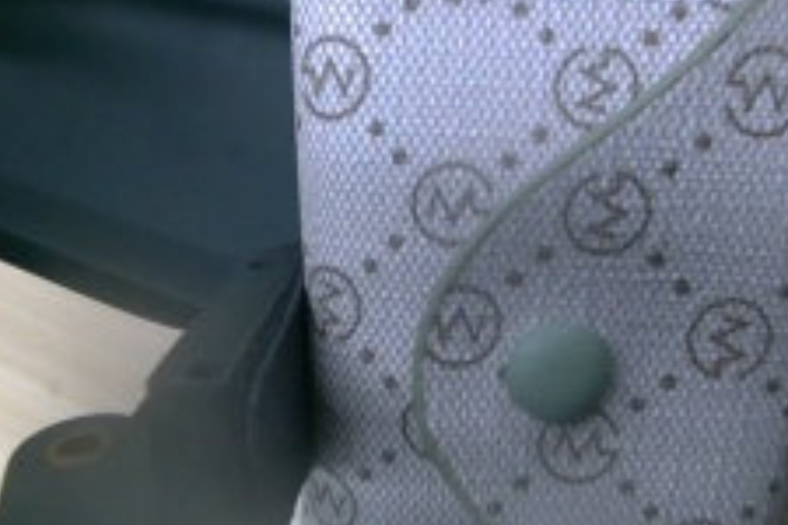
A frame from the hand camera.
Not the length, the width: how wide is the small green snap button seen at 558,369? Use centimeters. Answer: The small green snap button seen at 558,369 is approximately 1.1 centimeters in width.
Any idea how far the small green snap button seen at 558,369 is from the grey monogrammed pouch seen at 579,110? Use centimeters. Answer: The small green snap button seen at 558,369 and the grey monogrammed pouch seen at 579,110 sit about 2.6 centimeters from each other.
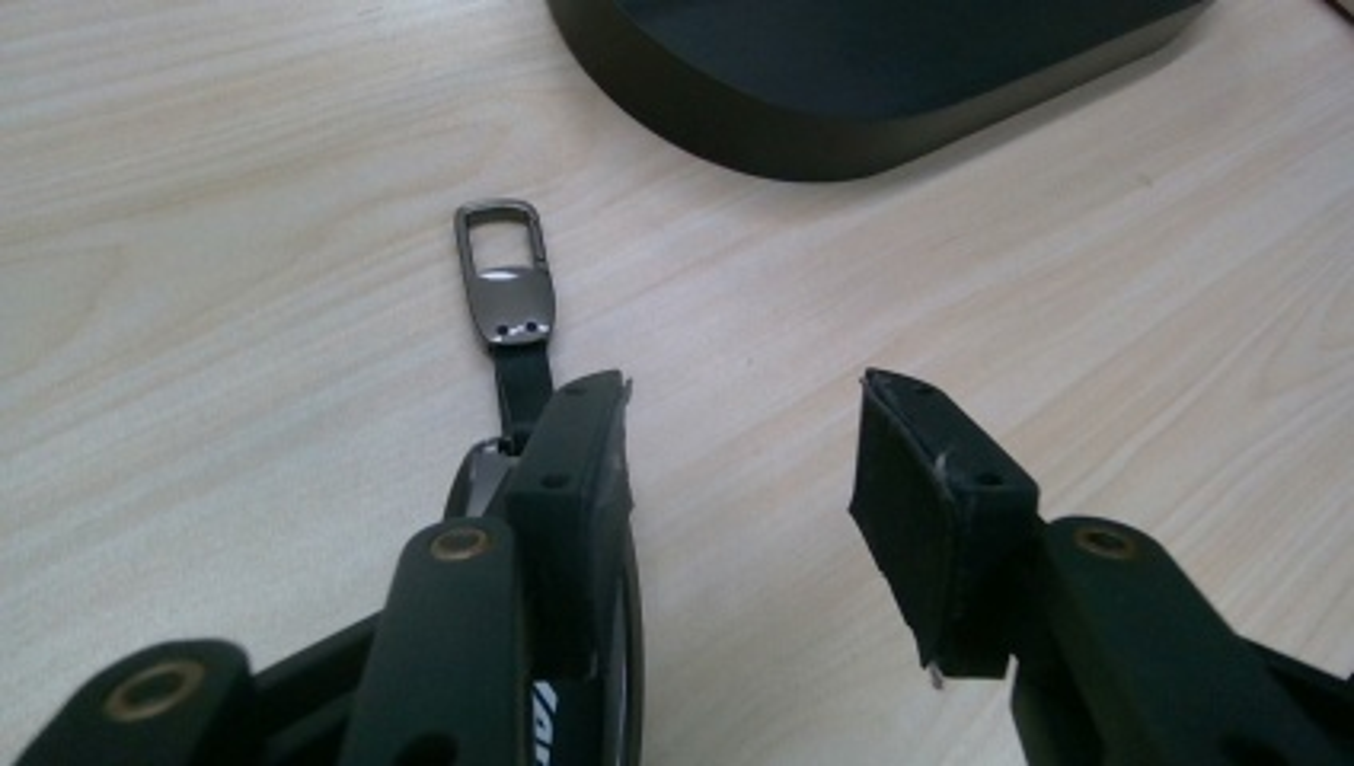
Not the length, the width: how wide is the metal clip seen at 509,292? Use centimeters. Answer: The metal clip seen at 509,292 is approximately 2.0 centimeters in width.
